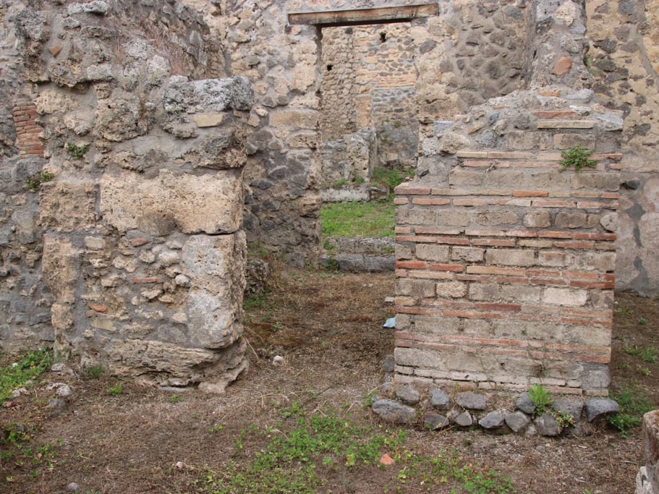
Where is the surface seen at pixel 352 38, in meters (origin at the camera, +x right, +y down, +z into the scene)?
(0.74, -6.69, 19.29)

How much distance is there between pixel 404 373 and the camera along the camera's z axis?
4070mm

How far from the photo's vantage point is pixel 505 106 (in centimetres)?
395

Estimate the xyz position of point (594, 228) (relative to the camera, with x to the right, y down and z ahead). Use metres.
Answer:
(1.62, -0.11, 3.70)

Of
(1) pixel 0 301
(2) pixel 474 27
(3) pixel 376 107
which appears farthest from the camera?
(3) pixel 376 107

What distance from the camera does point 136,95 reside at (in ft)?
13.9

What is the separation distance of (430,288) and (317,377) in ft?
3.96

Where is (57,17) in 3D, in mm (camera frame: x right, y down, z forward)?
(-1938, -1634, 4233)

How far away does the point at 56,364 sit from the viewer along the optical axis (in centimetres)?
446

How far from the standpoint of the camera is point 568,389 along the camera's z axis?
382cm

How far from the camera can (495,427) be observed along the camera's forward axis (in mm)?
3728

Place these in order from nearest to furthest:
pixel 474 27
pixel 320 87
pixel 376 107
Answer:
pixel 474 27, pixel 320 87, pixel 376 107

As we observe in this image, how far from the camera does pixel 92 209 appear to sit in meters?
4.29

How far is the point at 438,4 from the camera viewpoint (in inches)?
264

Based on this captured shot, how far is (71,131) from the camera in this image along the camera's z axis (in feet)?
14.1

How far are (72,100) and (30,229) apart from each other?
3.82 ft

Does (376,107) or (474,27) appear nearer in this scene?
(474,27)

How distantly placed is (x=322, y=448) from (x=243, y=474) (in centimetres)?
51

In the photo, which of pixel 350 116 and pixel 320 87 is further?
pixel 350 116

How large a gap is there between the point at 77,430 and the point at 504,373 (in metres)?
2.74

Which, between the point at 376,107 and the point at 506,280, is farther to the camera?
the point at 376,107

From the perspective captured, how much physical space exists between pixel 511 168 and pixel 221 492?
8.34ft

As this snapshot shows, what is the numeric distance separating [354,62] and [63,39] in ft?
53.3
